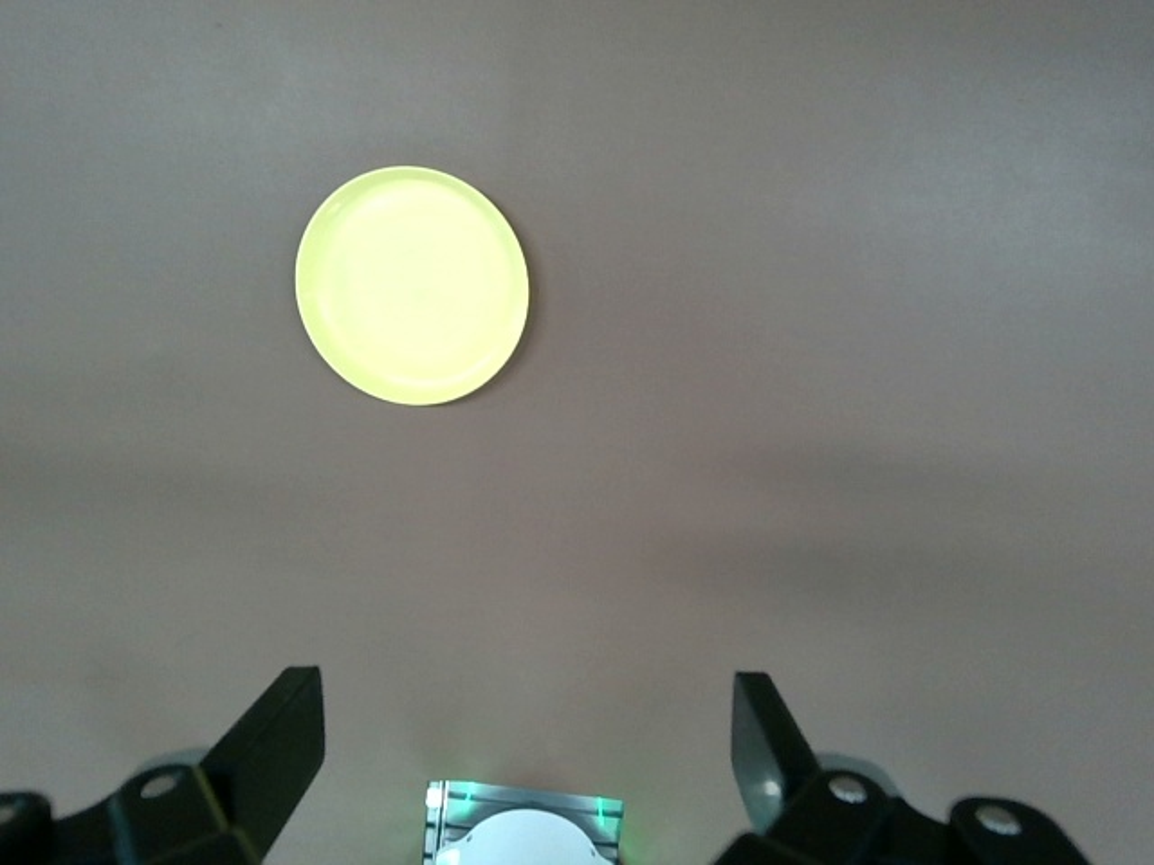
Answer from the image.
Planning a pinch grasp on the yellow plate: how wide is it in centimeters? Answer: Looks like 18.6 cm.
